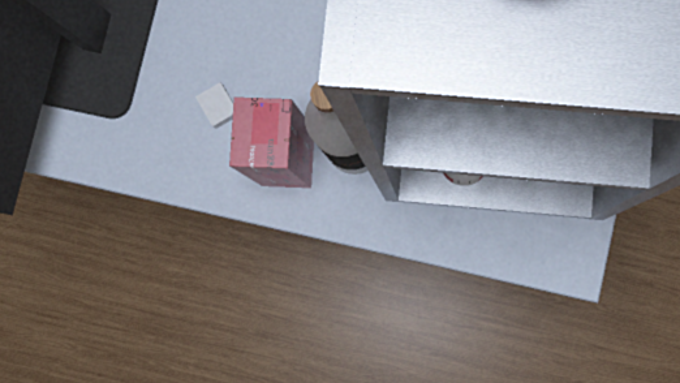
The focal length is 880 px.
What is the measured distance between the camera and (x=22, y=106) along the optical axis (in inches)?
42.84

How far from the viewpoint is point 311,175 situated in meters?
1.161

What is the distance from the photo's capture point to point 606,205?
1000 millimetres

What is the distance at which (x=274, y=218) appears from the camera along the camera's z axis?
1.163 metres

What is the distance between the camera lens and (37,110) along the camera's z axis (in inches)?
44.26

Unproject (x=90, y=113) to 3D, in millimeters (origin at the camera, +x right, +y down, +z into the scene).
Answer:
(-329, -103, 1198)

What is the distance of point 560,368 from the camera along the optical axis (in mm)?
1905

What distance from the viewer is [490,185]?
1119 mm

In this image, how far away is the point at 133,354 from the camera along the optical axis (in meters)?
2.014

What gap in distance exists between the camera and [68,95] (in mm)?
1203

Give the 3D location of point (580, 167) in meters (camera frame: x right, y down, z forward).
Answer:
(0.221, -0.022, 0.801)
